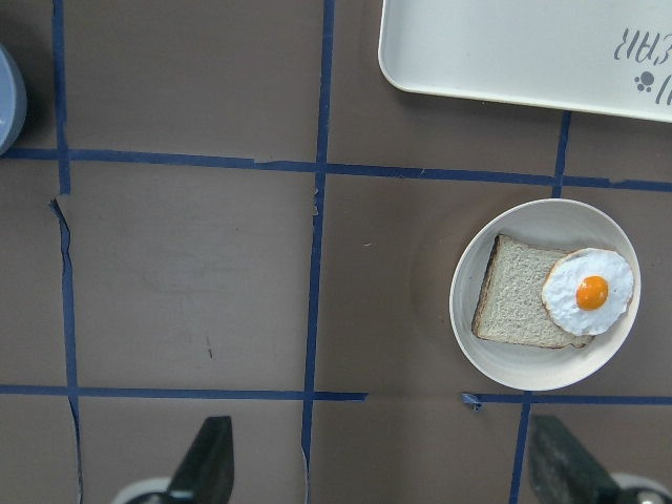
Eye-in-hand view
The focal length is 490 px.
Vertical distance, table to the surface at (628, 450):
0 mm
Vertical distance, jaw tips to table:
336 mm
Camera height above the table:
482 mm
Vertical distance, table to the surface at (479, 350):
17 mm
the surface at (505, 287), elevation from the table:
22 mm
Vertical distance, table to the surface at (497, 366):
18 mm
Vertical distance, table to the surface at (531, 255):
20 mm
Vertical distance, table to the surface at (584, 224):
16 mm
